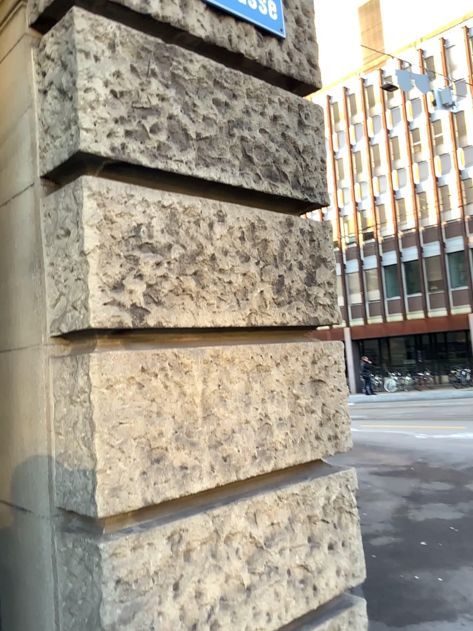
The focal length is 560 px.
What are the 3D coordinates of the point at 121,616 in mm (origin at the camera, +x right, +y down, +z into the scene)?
(-306, 804, 1515)

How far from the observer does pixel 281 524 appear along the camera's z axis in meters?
1.97

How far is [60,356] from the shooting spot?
167cm

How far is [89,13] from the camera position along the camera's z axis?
1.75 metres

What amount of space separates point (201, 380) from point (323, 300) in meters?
0.70

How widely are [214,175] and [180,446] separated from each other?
92cm

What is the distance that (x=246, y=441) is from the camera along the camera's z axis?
6.26ft

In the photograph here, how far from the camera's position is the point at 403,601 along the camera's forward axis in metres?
3.82

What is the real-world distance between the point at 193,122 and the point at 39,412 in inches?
42.6

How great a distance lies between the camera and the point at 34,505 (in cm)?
177

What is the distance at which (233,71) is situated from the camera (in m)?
2.08

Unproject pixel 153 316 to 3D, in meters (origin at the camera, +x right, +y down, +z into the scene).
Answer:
(-0.25, 0.00, 1.71)

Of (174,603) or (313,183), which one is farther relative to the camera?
(313,183)

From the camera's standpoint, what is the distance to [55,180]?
1669 millimetres

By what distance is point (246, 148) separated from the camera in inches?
81.7

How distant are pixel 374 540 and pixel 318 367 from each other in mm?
3453

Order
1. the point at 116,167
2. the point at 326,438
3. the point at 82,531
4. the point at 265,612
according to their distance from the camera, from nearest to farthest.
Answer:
1. the point at 82,531
2. the point at 116,167
3. the point at 265,612
4. the point at 326,438

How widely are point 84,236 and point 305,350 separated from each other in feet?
3.15

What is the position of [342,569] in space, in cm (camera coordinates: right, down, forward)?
(40, 97, 217)

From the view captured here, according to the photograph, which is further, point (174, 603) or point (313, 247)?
point (313, 247)

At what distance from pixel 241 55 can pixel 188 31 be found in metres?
0.25

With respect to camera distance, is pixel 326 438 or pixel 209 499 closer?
pixel 209 499

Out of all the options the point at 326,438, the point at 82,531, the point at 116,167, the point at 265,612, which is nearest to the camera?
the point at 82,531
